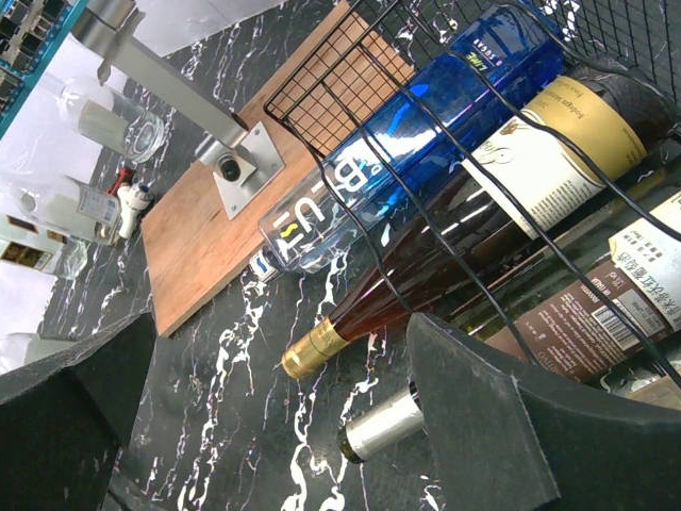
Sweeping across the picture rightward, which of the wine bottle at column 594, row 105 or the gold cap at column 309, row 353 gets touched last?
the wine bottle
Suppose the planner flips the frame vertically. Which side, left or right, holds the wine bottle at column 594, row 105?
right
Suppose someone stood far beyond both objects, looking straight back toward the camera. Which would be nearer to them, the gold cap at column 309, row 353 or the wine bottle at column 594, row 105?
the gold cap
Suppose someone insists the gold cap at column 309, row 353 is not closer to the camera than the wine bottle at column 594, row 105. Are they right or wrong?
right
